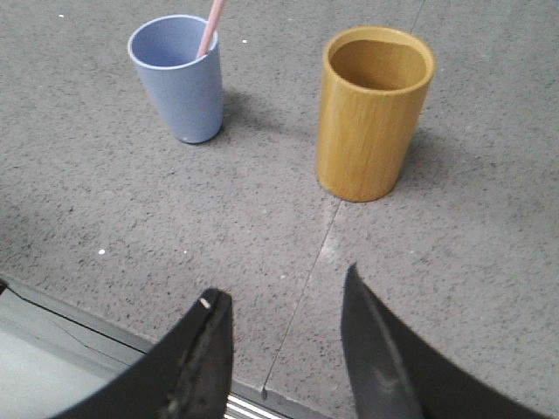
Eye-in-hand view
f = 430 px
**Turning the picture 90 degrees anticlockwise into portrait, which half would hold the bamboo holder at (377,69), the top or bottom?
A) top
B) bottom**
A

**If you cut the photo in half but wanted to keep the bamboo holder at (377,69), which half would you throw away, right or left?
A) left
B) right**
A

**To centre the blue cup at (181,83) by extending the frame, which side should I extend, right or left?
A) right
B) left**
B

